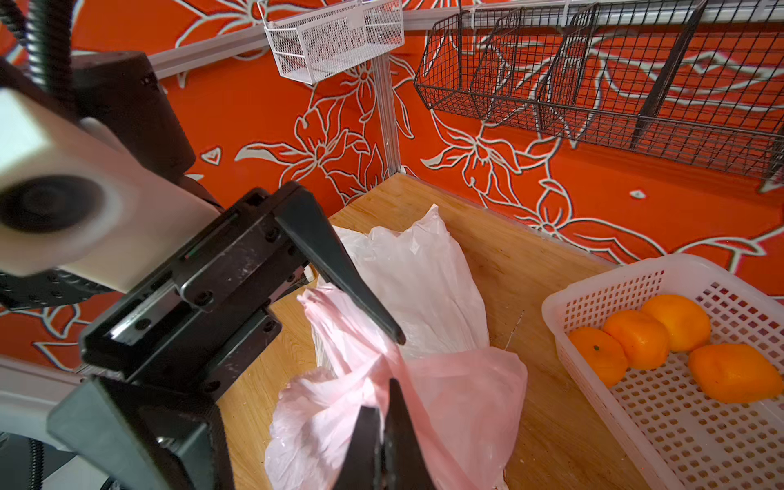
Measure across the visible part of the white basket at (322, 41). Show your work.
Physical size ≈ 28.1 cm
Edges: (274, 57), (402, 23)
Size in pixels = √((402 - 274)² + (57 - 23)²) = 132 px
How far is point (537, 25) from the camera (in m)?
0.439
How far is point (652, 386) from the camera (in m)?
0.389
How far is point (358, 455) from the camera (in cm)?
6.4
